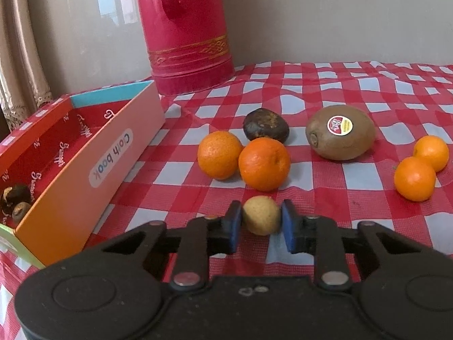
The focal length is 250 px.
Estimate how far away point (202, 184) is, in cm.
20.2
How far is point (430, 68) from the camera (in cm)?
40.4
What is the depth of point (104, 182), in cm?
18.0
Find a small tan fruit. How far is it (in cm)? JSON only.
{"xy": [261, 218], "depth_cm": 12.8}
